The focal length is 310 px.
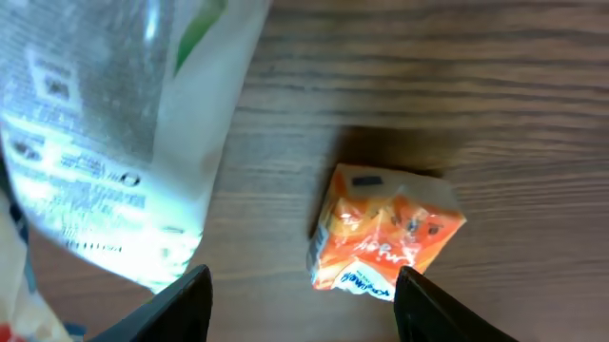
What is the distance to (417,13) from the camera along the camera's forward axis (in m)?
0.093

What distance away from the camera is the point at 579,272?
20.8 centimetres

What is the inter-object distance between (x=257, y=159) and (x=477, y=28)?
0.093m

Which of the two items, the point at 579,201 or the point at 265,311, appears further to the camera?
the point at 265,311

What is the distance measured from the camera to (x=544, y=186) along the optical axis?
0.148 metres

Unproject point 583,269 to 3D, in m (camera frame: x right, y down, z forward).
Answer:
(0.190, 0.067, 0.206)

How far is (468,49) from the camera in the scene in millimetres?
101

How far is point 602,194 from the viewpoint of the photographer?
152mm

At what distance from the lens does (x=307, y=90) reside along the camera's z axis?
0.112m

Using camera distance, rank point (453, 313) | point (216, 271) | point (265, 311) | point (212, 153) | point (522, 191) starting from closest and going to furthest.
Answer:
1. point (453, 313)
2. point (212, 153)
3. point (522, 191)
4. point (216, 271)
5. point (265, 311)

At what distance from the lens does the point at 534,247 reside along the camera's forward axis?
186mm

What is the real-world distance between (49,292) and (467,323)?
28.7 cm

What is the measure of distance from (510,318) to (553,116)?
0.229m

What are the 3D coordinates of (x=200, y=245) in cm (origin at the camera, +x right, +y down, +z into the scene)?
(-6.1, 4.5, 18.4)

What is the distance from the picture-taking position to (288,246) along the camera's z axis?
0.185 meters

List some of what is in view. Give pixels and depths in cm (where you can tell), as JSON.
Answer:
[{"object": "small orange carton", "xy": [386, 228], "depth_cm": 13.0}, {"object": "white pouch", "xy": [113, 133]}]

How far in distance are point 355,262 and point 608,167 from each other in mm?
123

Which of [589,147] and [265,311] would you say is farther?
[265,311]
